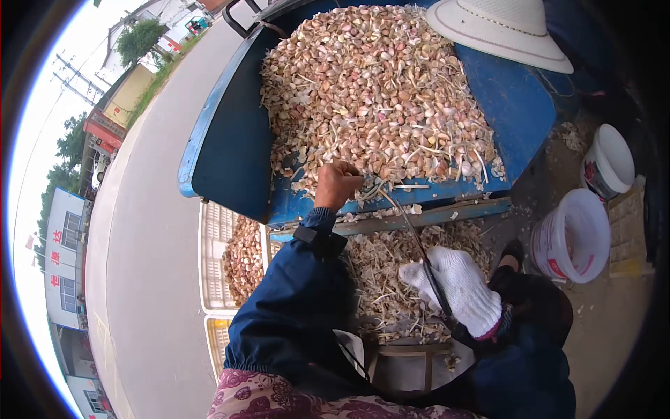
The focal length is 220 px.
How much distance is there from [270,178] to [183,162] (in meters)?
0.26

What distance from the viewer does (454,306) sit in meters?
0.20

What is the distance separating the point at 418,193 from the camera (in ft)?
1.40

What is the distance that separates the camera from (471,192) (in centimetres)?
38.3

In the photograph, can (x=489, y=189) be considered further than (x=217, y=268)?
No

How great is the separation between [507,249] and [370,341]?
24.20 inches

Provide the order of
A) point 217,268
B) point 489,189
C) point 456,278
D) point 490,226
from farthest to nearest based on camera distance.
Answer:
point 217,268, point 490,226, point 489,189, point 456,278

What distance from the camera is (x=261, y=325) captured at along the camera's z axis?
23.5cm

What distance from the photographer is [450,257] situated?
0.761ft

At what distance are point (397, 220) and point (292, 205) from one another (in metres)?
0.27

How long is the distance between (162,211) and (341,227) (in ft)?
6.93

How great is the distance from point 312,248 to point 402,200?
0.22 metres

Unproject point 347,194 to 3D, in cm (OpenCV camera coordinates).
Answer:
(2.2, -3.5, 38.9)

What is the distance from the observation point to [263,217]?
0.57 meters

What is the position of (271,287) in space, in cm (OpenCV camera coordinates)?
(-9.5, 11.0, 29.5)

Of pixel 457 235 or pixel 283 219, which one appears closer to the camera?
pixel 283 219

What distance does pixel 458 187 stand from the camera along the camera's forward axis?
0.39 metres

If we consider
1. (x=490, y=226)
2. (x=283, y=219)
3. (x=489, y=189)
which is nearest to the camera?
(x=489, y=189)

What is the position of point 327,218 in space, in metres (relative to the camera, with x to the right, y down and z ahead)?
(-0.013, 0.008, 0.358)

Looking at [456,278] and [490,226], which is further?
[490,226]

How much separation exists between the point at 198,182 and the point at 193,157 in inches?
2.55

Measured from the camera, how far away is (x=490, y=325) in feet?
0.55

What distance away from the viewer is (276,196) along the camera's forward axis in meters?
0.58
